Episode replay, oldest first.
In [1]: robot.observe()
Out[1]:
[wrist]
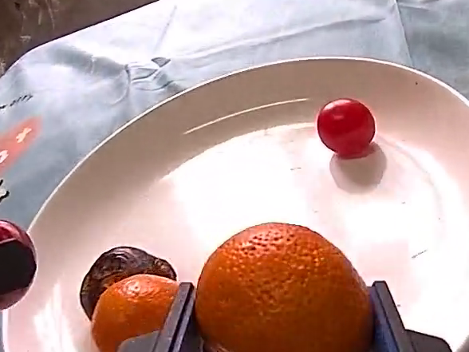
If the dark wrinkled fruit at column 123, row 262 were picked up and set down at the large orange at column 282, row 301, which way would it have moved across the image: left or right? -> right
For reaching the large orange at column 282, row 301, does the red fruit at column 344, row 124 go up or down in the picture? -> down
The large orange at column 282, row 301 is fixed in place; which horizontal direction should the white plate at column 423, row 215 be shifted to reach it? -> left
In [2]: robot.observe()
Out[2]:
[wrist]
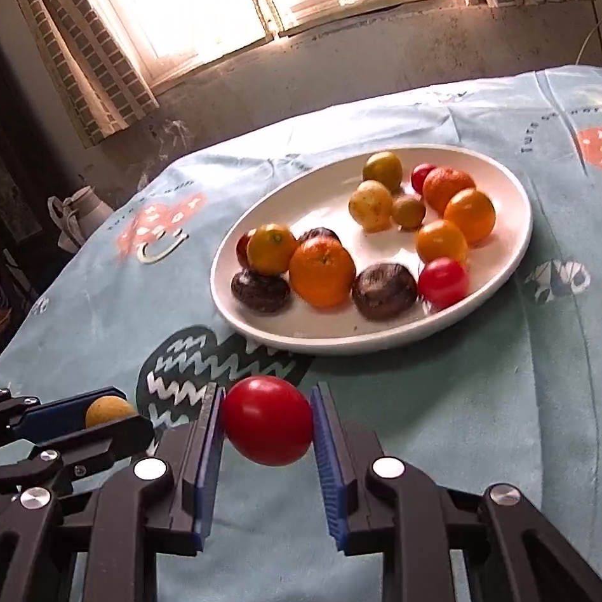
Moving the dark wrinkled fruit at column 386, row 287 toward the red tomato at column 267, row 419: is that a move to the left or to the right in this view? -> left
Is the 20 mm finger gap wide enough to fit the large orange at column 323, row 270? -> No
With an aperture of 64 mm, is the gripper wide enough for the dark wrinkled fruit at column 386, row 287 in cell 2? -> Yes
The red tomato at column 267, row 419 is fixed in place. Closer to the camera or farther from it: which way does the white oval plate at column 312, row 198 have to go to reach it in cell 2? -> closer
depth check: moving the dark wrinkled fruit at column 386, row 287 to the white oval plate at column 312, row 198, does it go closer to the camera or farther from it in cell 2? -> farther
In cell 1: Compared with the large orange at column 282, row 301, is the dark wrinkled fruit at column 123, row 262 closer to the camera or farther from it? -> farther
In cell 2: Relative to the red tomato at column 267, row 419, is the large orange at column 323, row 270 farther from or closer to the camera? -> farther
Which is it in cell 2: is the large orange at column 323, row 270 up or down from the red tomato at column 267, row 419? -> up
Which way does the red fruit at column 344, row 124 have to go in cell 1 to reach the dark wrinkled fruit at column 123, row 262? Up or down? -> down
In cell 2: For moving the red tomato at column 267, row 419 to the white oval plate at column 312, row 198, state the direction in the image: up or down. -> up
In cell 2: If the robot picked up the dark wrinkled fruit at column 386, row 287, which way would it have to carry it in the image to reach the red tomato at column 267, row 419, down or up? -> down
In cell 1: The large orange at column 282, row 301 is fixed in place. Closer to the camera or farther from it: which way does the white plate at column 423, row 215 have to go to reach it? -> closer
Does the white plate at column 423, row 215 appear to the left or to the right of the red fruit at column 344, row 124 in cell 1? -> right
